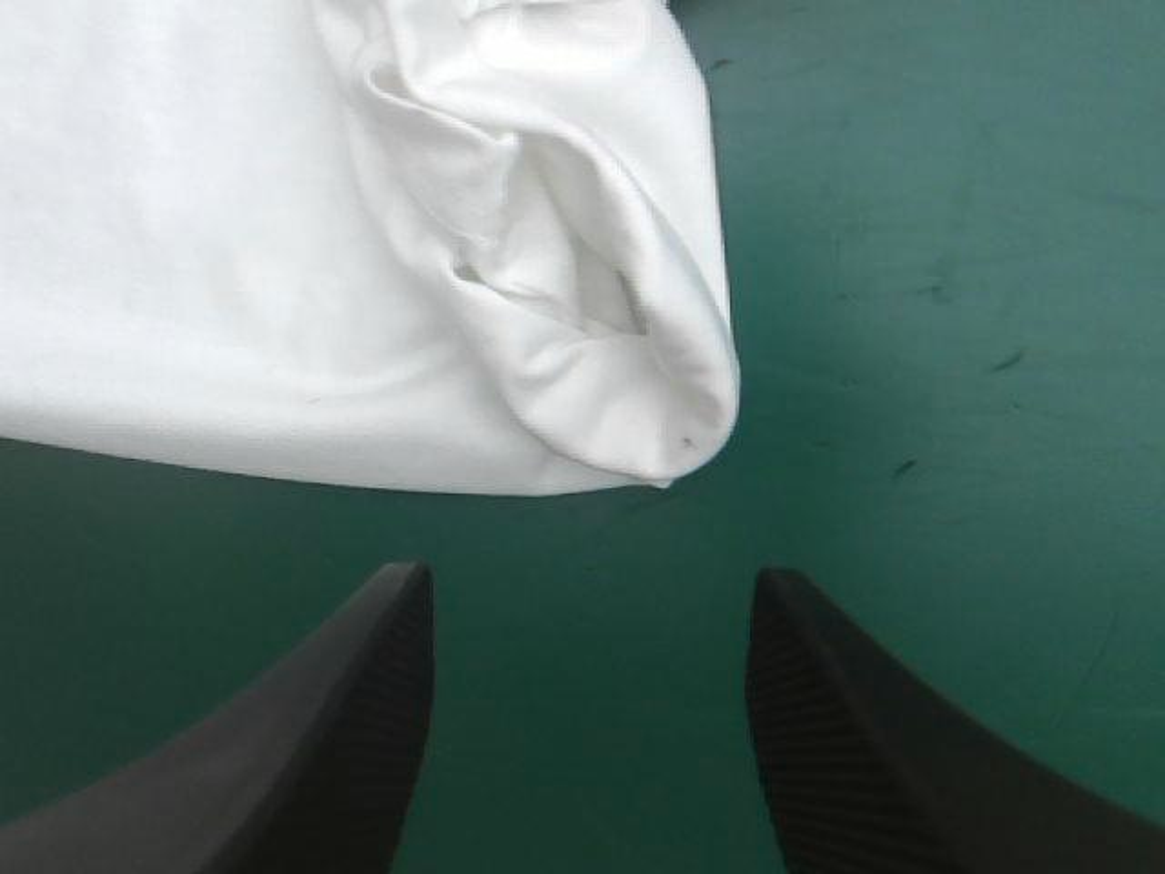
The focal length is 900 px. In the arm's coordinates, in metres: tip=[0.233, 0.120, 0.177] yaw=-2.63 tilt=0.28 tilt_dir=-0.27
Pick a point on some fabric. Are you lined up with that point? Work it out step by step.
Fabric: pixel (390, 244)
Where the gripper would land: (661, 478)
Gap right in the image ≈ -0.059 m
Gap up in the image ≈ 0.052 m
Image right, in the arm's axes = (cos(yaw), sin(yaw)) = (cos(-2.63), sin(-2.63)) = (-0.872, -0.490)
Image up, in the arm's axes = (-sin(yaw), cos(yaw)) = (0.490, -0.872)
Move = gap right × image right + gap up × image up = -0.059 × (-0.872, -0.490) + 0.052 × (0.490, -0.872) = (0.077, -0.016) m
Target = tip + move = (0.233, 0.120) + (0.077, -0.016) = (0.310, 0.104) m
Distance to move = √(0.077² + (-0.016)²) = 0.079 m
Lined up (within 0.02 m)? 0.079 ≥ 0.02, so no
